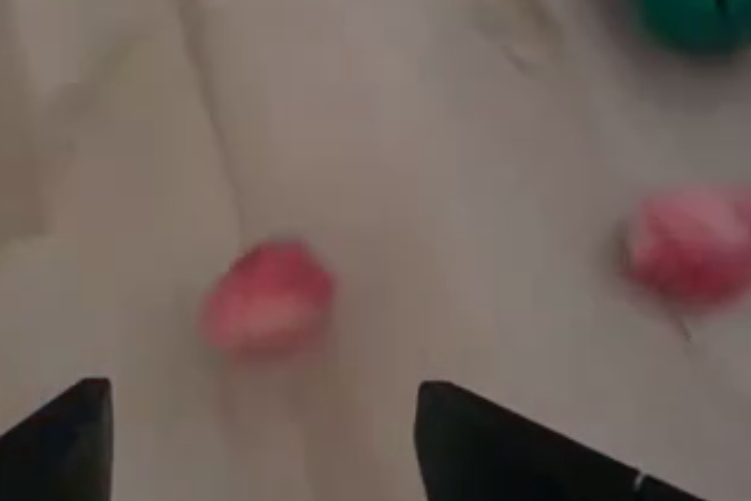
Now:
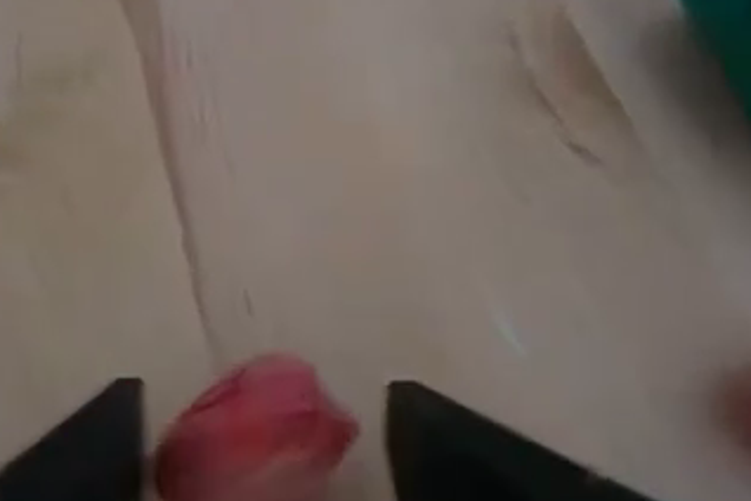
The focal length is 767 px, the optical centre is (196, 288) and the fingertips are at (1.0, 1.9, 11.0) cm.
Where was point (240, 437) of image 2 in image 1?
[256, 294]
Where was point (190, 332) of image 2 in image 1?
[226, 224]
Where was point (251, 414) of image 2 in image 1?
[263, 279]
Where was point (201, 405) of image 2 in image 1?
[230, 275]
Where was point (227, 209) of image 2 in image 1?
[251, 132]
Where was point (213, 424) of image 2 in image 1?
[238, 287]
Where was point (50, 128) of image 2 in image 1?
[117, 83]
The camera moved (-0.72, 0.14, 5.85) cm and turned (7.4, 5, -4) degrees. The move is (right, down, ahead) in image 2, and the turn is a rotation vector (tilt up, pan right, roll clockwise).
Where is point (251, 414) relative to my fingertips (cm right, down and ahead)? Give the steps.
Match in image 1: (263, 279)
Lens distortion: small
Without the rotation = (263, 279) rotated by (-7.4, -5, 4) degrees = (193, 381)
Shift in x = 193 - 251 = -58 px
Pixels from centre = 193 - 196 = -3 px
Depth = (focal length * move right - pixels from centre * move ahead) / shift = (767 * (-0.72) - (-3) * 5.85) / (-58) = (-552.24 - (-17.55)) / (-58) = -534.69 / (-58) = 9.2 cm
Right of the camera = (x - centre x) * depth / focal length = (251 - 196) * 9.2 / 767 = 0.7 cm
Down from the camera = (y - centre y) * depth / focal length = (414 - 288) * 9.2 / 767 = 1.5 cm
Offset = (right, down, depth) - fingertips = (0.7, 1.5, 9.2) - (1.0, 1.9, 11.0) = (-0.3, -0.4, -1.8) cm
Is that point where the fingertips would close? yes
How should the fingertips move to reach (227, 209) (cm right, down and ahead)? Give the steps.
Match in image 1: (251, 132)
Lens distortion: small
Without the rotation = (251, 132) rotated by (-7.4, -5, 4) degrees = (191, 235)
Shift in x = 191 - 227 = -36 px
Pixels from centre = 191 - 196 = -5 px
Depth = (focal length * move right - pixels from centre * move ahead) / shift = (767 * (-0.72) - (-5) * 5.85) / (-36) = (-552.24 - (-29.25)) / (-36) = -522.99 / (-36) = 14.5 cm
Right of the camera = (x - centre x) * depth / focal length = (227 - 196) * 14.5 / 767 = 0.6 cm
Down from the camera = (y - centre y) * depth / focal length = (209 - 288) * 14.5 / 767 = -1.5 cm
Offset = (right, down, depth) - fingertips = (0.6, -1.5, 14.5) - (1.0, 1.9, 11.0) = (-0.4, -3.4, 3.5) cm
Is that point where the fingertips would close? no
